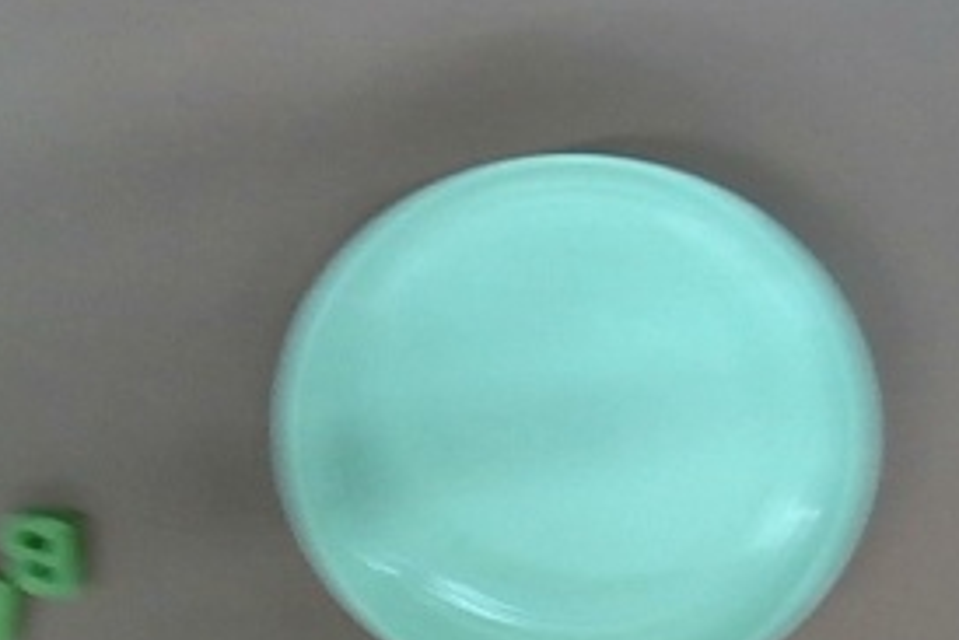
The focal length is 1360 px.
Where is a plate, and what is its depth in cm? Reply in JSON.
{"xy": [582, 403], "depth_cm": 47.4}
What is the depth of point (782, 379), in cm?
47.0
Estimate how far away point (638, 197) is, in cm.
44.8
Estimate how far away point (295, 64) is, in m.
0.45
